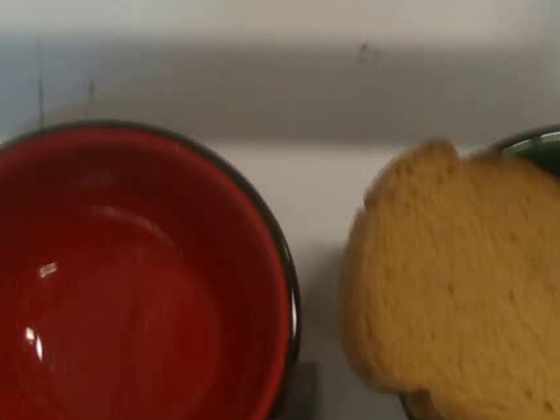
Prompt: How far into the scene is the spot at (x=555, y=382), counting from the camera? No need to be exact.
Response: 26 cm

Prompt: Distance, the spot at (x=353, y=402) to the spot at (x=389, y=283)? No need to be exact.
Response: 10 cm

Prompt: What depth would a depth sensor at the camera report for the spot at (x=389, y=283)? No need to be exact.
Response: 26 cm

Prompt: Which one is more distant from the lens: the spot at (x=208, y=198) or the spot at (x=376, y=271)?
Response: the spot at (x=208, y=198)

